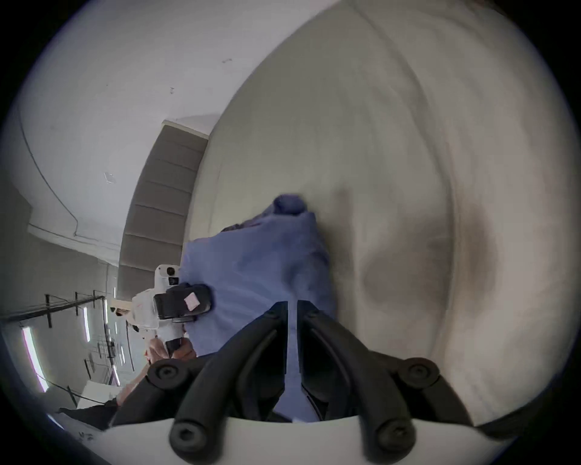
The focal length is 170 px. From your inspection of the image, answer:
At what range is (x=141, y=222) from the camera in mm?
684

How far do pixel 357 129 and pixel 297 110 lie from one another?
0.421 ft

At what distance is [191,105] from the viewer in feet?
2.61

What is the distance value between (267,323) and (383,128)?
0.577ft

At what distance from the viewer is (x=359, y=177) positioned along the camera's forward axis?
13.6cm

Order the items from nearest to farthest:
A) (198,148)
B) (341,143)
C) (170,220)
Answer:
1. (341,143)
2. (170,220)
3. (198,148)

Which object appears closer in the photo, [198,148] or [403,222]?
[403,222]

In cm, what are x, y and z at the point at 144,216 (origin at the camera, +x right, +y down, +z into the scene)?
(-78.0, -8.9, 70.0)

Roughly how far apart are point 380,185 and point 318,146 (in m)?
0.09

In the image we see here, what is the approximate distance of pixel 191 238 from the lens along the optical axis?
0.55 metres

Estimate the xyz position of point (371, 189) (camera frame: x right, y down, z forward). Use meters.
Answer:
(0.066, -0.036, 0.128)

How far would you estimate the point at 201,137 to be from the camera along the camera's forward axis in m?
1.03

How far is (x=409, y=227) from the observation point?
0.10 metres

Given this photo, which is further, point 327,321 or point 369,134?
point 369,134

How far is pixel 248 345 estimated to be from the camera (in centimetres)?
6.2

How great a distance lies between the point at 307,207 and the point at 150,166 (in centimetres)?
108.9

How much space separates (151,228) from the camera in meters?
0.72

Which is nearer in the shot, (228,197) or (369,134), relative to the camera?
(369,134)

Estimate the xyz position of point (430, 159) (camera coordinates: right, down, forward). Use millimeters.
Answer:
(104, -55, 93)

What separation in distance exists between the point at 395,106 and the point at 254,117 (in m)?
0.34

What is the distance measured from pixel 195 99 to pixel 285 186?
113.2 centimetres

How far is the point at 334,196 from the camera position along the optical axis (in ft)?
0.50

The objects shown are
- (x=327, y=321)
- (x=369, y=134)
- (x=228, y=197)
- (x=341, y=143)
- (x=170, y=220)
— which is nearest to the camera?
(x=327, y=321)
